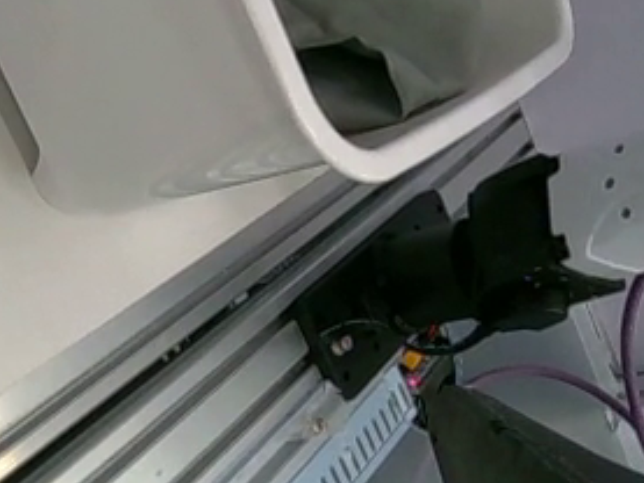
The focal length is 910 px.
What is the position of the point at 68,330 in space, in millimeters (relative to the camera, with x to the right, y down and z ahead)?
(-116, 41, 402)

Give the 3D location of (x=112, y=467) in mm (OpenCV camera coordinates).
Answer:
(-96, 104, 403)

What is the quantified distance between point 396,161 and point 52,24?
144 mm

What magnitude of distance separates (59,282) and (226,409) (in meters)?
0.120

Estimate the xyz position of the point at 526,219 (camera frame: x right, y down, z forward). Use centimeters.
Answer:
(10.9, -1.1, 51.6)

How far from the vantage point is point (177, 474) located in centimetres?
43.3

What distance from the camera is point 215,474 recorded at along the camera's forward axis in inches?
17.84

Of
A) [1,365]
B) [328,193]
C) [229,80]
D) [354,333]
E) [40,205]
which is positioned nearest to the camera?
[229,80]

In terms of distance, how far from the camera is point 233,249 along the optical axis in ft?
1.673

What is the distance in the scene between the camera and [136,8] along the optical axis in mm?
316

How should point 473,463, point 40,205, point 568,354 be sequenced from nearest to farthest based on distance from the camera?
point 473,463 < point 40,205 < point 568,354

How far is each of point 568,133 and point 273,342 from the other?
0.444 meters

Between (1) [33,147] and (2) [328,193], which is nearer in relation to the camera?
(1) [33,147]

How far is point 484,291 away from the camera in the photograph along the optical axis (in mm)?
534

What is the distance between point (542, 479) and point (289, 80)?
0.197 metres

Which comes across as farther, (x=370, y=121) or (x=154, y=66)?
(x=370, y=121)

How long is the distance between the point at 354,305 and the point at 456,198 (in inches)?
7.90

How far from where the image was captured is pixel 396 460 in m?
0.583

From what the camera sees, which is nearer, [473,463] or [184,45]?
[473,463]

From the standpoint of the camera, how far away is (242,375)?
0.489 meters

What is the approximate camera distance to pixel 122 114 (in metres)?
0.346

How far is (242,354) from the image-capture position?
493 mm

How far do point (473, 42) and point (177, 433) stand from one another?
22.8 centimetres
